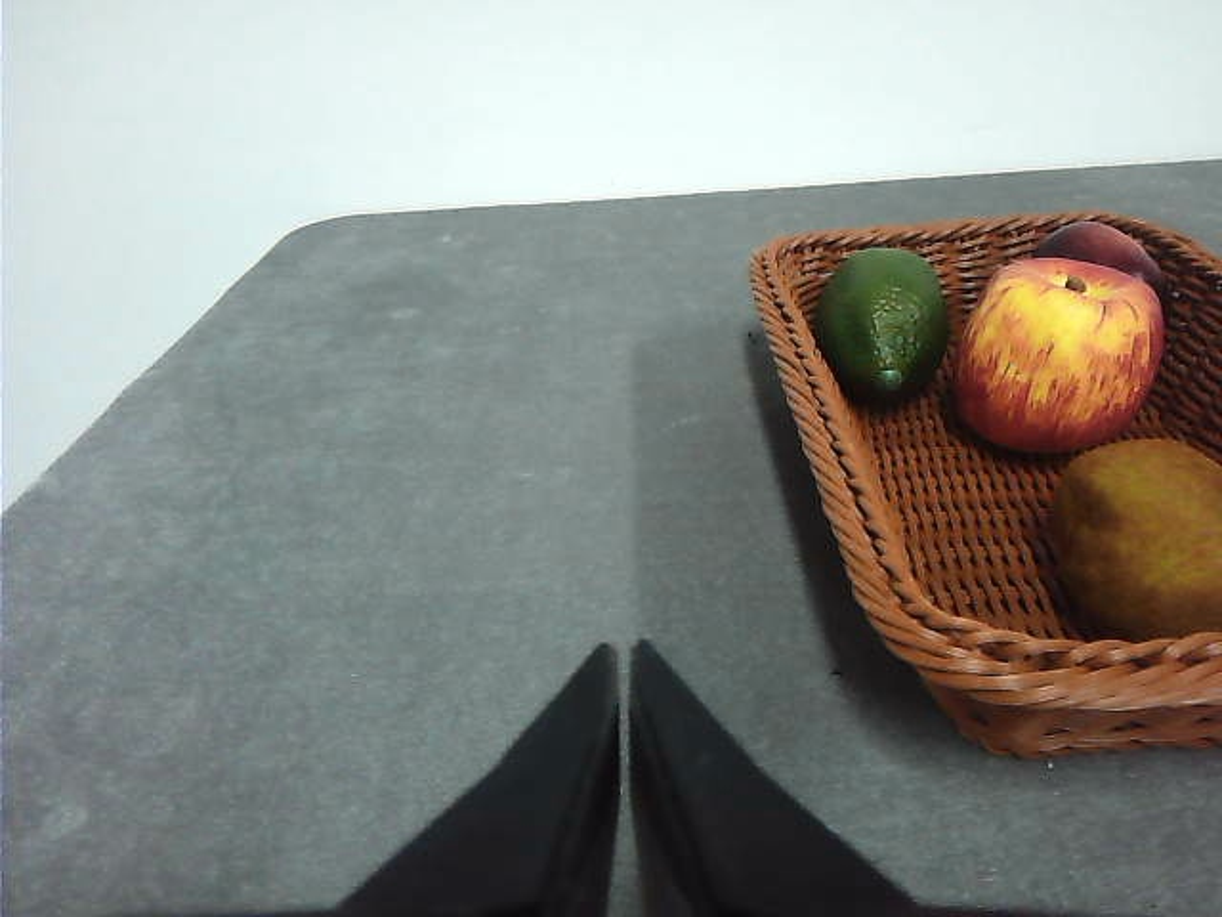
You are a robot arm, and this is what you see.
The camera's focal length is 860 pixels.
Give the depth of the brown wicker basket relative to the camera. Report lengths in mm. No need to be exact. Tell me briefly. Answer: 302 millimeters, roughly.
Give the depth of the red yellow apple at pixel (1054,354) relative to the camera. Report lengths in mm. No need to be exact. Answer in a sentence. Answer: It's 304 millimeters away.
